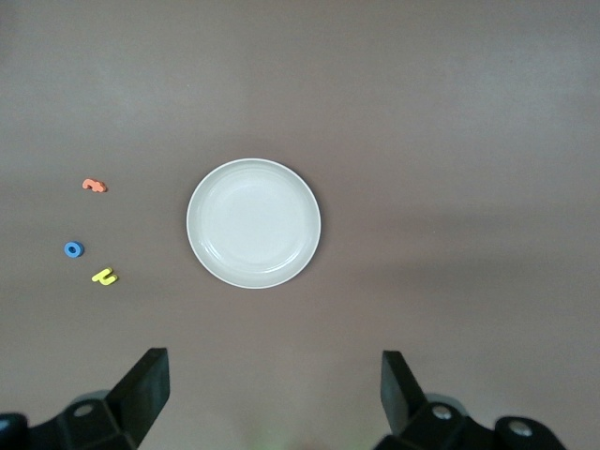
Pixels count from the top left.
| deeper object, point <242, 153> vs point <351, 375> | Point <351, 375> |
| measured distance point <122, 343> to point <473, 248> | 0.604 m |
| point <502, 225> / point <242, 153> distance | 0.419 m |
